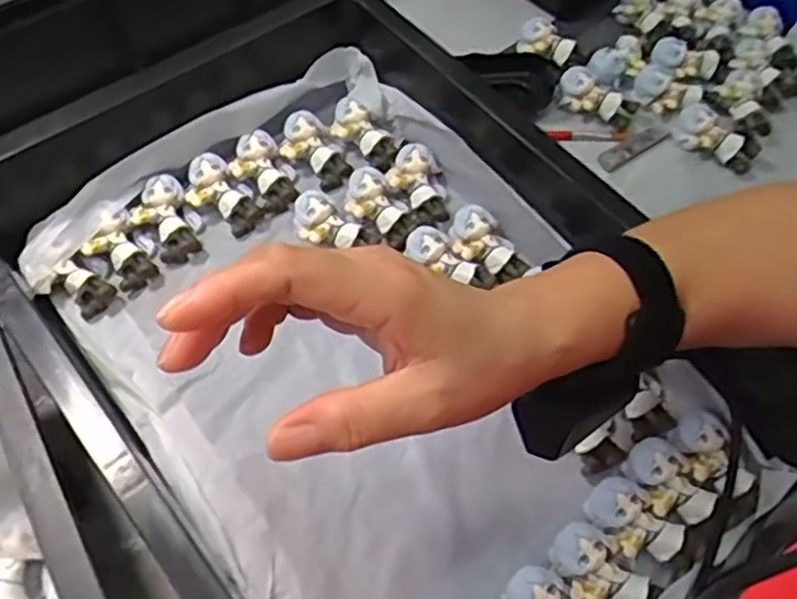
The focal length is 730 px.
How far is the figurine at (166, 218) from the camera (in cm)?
48.4
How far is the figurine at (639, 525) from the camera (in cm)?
39.3
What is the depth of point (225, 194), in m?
0.490
